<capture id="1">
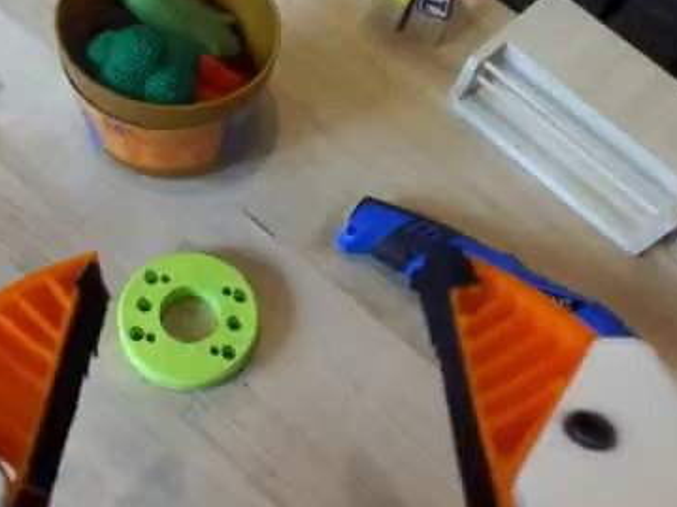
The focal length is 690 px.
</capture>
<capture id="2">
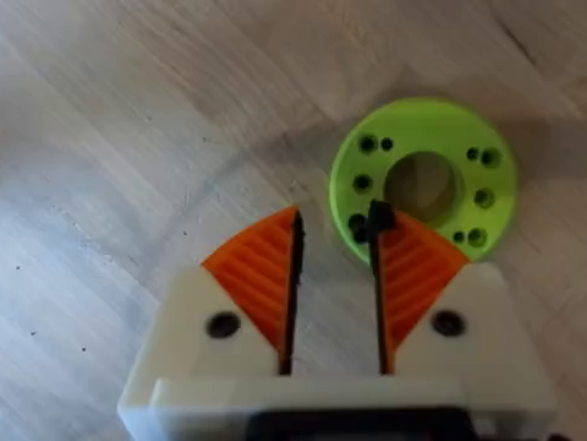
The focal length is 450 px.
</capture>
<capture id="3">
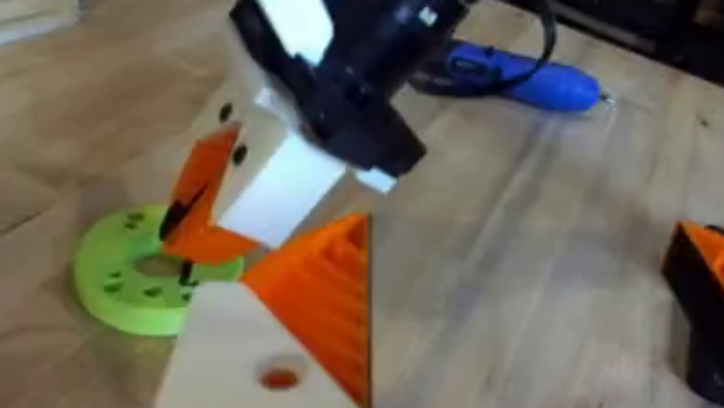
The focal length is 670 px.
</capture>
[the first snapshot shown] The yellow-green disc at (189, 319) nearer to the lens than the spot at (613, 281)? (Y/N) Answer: Y
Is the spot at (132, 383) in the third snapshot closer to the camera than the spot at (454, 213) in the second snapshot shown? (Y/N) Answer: N
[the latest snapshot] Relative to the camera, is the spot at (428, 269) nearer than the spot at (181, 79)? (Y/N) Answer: Y
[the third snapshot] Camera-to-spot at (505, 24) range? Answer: Roughly 33.9 inches
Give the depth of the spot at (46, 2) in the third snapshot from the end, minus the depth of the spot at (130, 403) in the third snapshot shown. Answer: 8.7 inches
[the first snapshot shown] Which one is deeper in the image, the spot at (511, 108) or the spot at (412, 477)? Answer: The spot at (511, 108)
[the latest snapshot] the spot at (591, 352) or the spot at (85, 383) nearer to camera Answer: The spot at (85, 383)
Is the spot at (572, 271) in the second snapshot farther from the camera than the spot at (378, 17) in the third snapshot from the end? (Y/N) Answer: N
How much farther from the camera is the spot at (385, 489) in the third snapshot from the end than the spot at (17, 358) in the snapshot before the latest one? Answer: 6.3 inches
